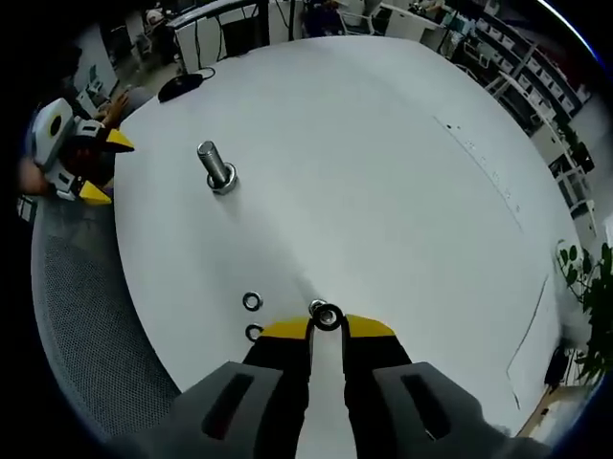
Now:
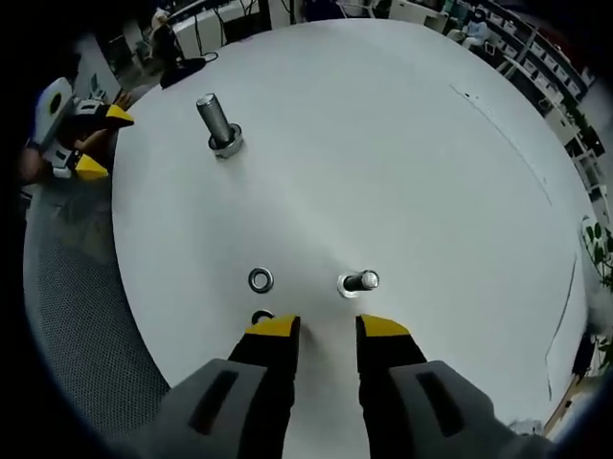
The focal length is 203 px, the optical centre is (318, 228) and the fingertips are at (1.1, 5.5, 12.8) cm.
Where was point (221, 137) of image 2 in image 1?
[219, 177]
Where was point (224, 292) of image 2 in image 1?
[223, 309]
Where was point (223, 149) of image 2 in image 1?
[220, 188]
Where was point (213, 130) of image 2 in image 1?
[211, 172]
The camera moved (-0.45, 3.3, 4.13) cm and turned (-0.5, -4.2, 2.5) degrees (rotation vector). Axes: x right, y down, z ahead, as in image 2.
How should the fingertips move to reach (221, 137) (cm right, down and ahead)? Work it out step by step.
Same point in image 1: (219, 177)
Lens distortion: too large to triangulate
Estimated depth ≈ 16.1 cm
Right of the camera ≈ -9.1 cm
Down from the camera ≈ -8.6 cm
From the fingertips = (right, down, depth) - fingertips = (-9.1, -8.6, 16.1) - (1.1, 5.5, 12.8) = (-10.2, -14.1, 3.3) cm
Is that point where the fingertips would close? no
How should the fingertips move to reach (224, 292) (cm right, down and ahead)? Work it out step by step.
Same point in image 1: (223, 309)
Lens distortion: too large to triangulate
Estimated depth ≈ 14.1 cm
Right of the camera ≈ -7.4 cm
Down from the camera ≈ 5.0 cm
From the fingertips = (right, down, depth) - fingertips = (-7.4, 5.0, 14.1) - (1.1, 5.5, 12.8) = (-8.5, -0.5, 1.3) cm
Is that point where the fingertips would close? no
